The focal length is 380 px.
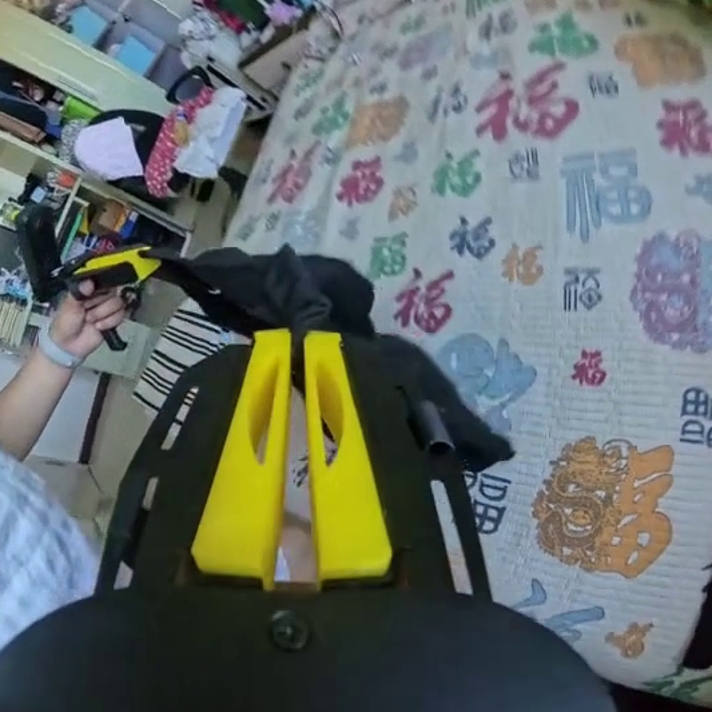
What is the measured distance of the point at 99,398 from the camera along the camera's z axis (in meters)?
2.23

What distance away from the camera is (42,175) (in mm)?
1444

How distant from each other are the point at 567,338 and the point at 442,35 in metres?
0.71

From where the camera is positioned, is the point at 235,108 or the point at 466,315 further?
the point at 235,108

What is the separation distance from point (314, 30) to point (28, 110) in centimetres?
152.9

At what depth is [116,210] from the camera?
1659 millimetres

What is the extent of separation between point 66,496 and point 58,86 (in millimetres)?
2268

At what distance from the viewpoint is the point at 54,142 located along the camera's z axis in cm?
136.5

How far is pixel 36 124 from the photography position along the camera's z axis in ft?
4.01

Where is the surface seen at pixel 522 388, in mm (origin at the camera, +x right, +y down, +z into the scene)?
(189, 36, 407)

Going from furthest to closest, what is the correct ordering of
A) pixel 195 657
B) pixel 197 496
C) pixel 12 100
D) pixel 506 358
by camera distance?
pixel 12 100 > pixel 506 358 > pixel 197 496 > pixel 195 657

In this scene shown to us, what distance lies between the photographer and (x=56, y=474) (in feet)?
5.83

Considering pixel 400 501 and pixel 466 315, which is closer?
pixel 400 501

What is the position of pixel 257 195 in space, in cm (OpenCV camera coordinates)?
(-24.7, -41.6, 89.6)

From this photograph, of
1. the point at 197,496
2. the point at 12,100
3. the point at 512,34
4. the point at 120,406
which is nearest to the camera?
the point at 197,496

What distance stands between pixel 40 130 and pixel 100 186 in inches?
18.39

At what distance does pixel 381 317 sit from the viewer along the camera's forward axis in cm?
54.4

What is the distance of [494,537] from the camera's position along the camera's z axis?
0.38 m

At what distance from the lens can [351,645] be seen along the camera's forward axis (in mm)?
44

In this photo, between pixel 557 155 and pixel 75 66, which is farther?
pixel 75 66

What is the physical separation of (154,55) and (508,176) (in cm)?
247.7

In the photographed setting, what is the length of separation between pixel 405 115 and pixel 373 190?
0.584 ft

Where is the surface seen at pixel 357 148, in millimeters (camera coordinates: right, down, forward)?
(14, -413, 690)
